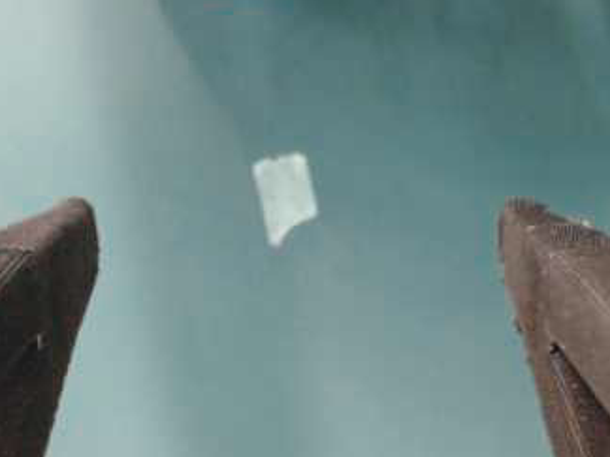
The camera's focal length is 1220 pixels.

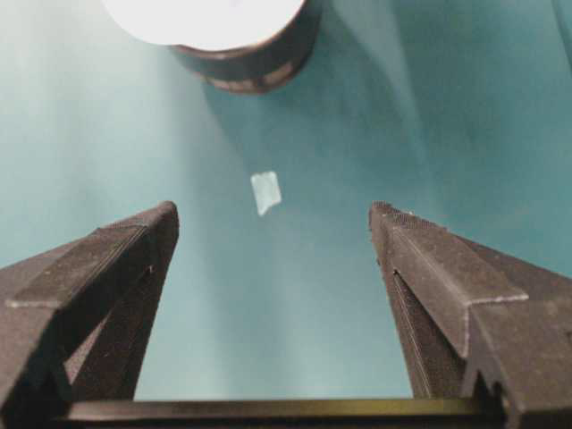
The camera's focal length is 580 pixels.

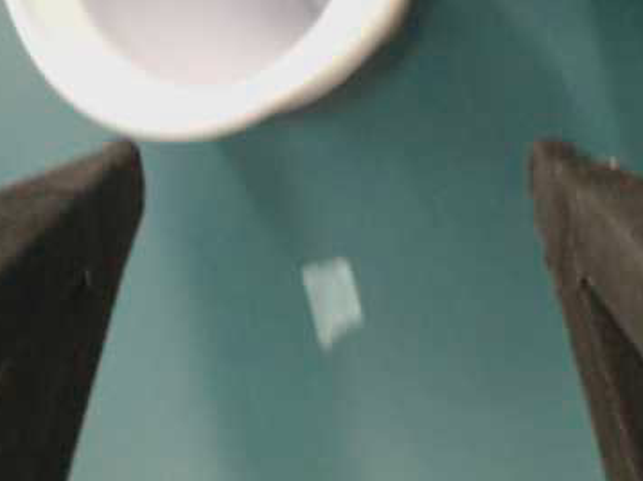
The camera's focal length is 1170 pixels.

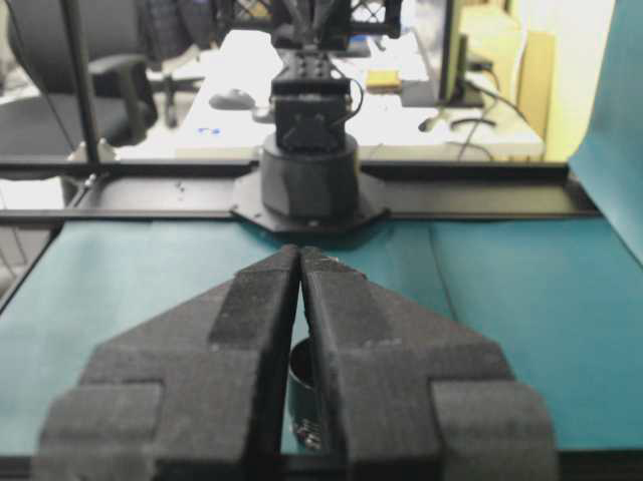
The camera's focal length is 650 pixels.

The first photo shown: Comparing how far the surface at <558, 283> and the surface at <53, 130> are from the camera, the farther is the surface at <53, 130>.
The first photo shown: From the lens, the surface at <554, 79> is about 0.280 m away.
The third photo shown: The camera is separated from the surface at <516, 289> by 0.289 m.
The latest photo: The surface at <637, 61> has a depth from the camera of 0.575 m.
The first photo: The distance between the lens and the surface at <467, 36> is 0.282 m.
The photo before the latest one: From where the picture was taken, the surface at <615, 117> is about 0.285 m away.
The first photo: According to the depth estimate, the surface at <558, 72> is 0.280 m from the camera.
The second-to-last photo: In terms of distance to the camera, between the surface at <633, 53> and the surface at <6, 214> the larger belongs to the surface at <633, 53>.
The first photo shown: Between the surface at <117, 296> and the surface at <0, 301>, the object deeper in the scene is the surface at <117, 296>.
